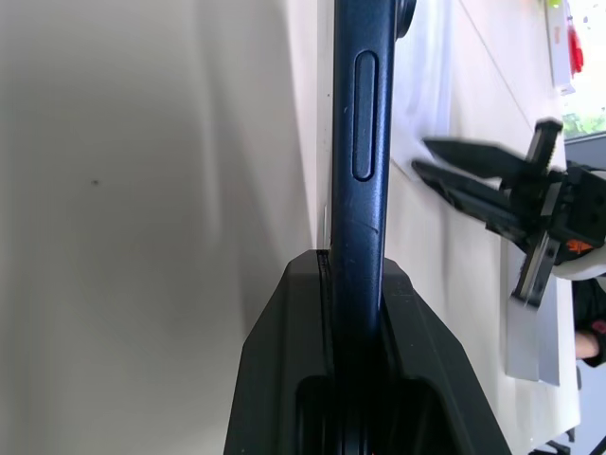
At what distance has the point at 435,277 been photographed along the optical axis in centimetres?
23.8

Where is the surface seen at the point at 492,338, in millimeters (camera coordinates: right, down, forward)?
(159, 92, 313)

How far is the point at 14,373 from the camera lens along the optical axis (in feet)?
0.272

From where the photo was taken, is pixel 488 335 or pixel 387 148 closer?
pixel 387 148

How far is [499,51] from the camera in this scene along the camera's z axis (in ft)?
1.265

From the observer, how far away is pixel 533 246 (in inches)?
8.14

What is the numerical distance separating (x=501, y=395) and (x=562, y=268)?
167 millimetres

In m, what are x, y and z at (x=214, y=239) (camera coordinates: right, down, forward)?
(-0.029, 0.003, 0.123)

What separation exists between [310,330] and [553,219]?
0.615 ft

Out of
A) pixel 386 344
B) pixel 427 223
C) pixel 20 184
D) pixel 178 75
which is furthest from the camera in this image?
pixel 427 223

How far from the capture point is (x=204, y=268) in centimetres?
11.9

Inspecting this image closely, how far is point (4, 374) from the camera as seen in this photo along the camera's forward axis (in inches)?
3.21

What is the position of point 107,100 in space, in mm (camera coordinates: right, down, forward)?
(-54, -36, 102)

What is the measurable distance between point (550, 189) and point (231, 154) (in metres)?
0.175

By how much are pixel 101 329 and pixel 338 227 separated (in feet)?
0.234

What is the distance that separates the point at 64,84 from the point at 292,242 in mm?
90

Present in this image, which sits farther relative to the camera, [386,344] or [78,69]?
[78,69]

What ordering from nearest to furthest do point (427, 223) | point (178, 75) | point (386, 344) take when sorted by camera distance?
1. point (386, 344)
2. point (178, 75)
3. point (427, 223)

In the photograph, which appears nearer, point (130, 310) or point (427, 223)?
point (130, 310)

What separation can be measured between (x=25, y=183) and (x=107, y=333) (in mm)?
42

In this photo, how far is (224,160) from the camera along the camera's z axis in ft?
0.422

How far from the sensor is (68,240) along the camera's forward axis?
92 millimetres

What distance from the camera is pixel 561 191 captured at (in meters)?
0.194
